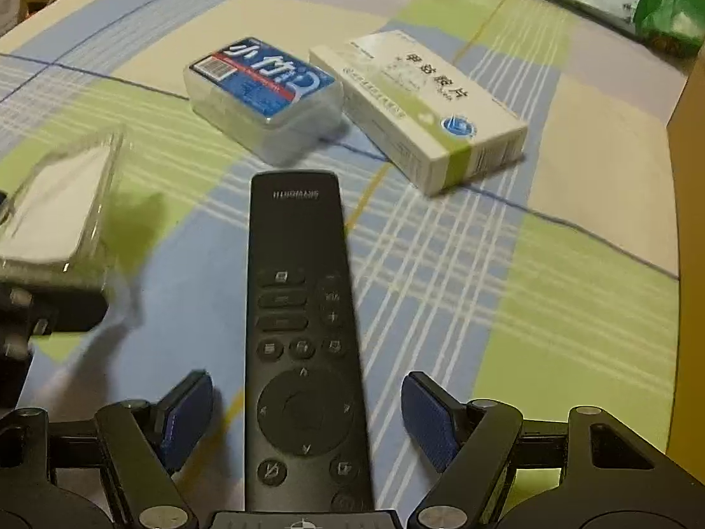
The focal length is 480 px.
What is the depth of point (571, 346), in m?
0.174
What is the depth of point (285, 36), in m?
0.327
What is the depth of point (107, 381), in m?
0.166
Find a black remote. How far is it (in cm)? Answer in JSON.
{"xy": [305, 422], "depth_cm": 13.2}
